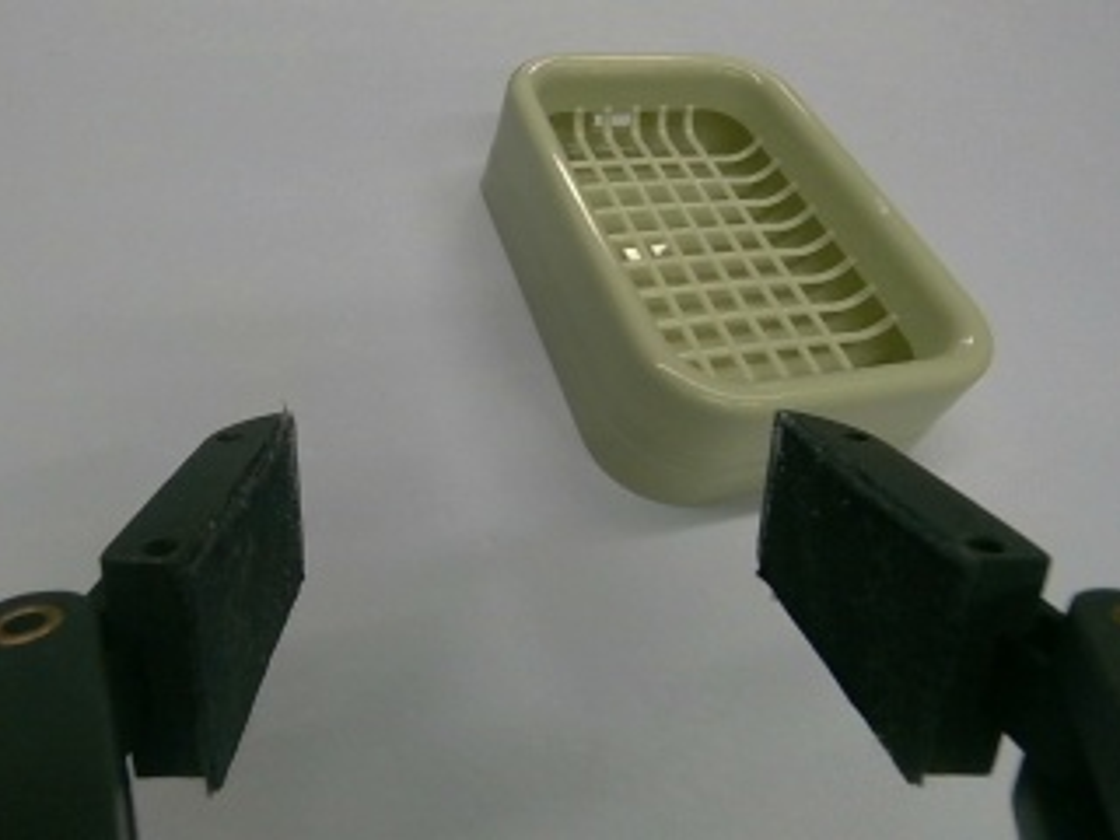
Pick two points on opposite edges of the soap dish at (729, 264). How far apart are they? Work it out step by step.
Real size ≈ 9.3 cm
Opposite edges: (536, 330), (879, 190)
Apparent size = √((879 − 536)² + (330 − 190)²) = 370 px
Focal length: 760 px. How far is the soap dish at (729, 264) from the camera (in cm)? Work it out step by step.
Depth = focal length × real size / apparent size = 760 × 9.3 / 370 = 19.1 cm
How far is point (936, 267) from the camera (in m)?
0.17
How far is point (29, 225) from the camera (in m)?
0.19
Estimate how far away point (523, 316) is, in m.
0.19
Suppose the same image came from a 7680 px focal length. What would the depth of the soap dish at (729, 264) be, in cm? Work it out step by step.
Depth = focal length × real size / apparent size = 7680 × 9.3 / 370 = 193.0 cm
